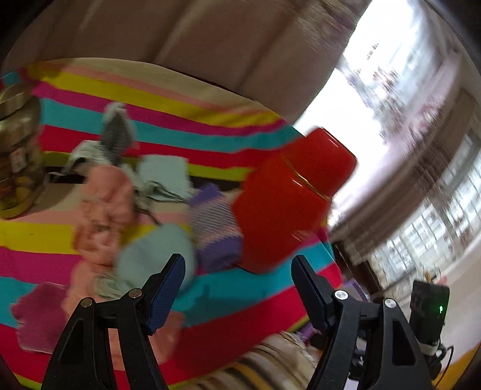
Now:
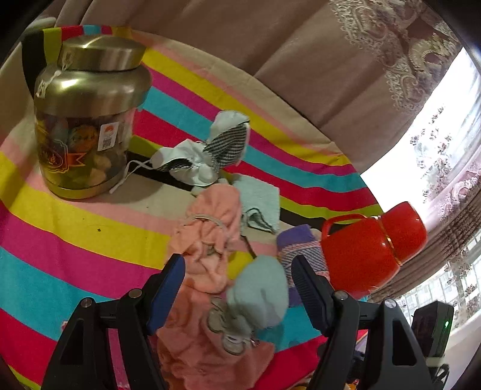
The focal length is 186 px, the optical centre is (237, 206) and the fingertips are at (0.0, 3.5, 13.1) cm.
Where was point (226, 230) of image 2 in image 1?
[106, 205]
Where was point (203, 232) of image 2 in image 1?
[86, 211]
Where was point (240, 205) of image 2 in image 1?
[127, 182]
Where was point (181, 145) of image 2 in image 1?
[81, 147]
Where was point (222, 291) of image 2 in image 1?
[113, 261]
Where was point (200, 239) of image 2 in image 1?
[85, 218]
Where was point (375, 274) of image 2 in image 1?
[297, 216]
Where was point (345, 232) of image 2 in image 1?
[255, 181]
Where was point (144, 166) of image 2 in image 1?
[59, 174]
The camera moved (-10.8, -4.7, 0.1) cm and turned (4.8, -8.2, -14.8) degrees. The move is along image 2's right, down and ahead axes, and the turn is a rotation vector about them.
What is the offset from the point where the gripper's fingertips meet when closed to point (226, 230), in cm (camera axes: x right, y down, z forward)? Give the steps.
Same point in image 1: (106, 205)
Lens distortion: too large to triangulate
Depth: about 19.4 cm
Right of the camera = (x - centre x) * depth / focal length = (226 - 237) * 19.4 / 186 = -1.1 cm
Down from the camera = (y - centre y) * depth / focal length = (230 - 206) * 19.4 / 186 = 2.5 cm
Offset = (right, down, depth) - fingertips = (-1.1, 2.5, 19.4) - (0.0, 3.5, 13.1) = (-1.1, -1.0, 6.3) cm
Between the fingers? no
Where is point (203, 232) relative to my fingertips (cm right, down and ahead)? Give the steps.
Same point in image 1: (86, 211)
Lens distortion: too large to triangulate
Depth: about 18.3 cm
Right of the camera = (x - centre x) * depth / focal length = (203 - 237) * 18.3 / 186 = -3.3 cm
Down from the camera = (y - centre y) * depth / focal length = (232 - 206) * 18.3 / 186 = 2.6 cm
Offset = (right, down, depth) - fingertips = (-3.3, 2.6, 18.3) - (0.0, 3.5, 13.1) = (-3.3, -0.9, 5.2) cm
Between the fingers? no
